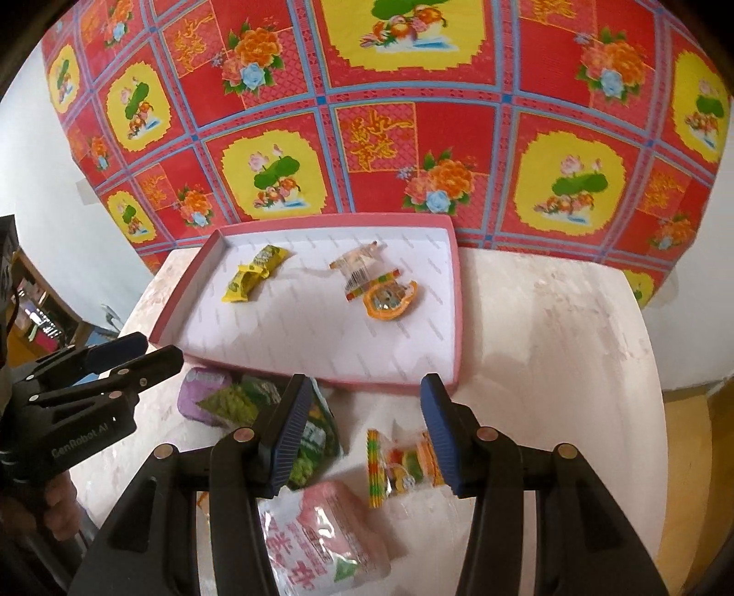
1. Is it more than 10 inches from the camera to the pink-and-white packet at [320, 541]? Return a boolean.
False
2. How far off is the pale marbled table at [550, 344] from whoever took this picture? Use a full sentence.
The pale marbled table at [550, 344] appears at a camera distance of 7.6 inches.
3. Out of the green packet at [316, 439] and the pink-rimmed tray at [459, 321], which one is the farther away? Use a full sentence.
Checking the green packet at [316, 439] against the pink-rimmed tray at [459, 321], the farther from the camera turns out to be the pink-rimmed tray.
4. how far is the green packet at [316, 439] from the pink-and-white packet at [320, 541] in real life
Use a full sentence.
As the crow flies, the pink-and-white packet at [320, 541] to the green packet at [316, 439] is 2.5 inches.
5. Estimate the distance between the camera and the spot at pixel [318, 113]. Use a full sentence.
Seen from the camera, the spot at pixel [318, 113] lies at a depth of 7.7 inches.
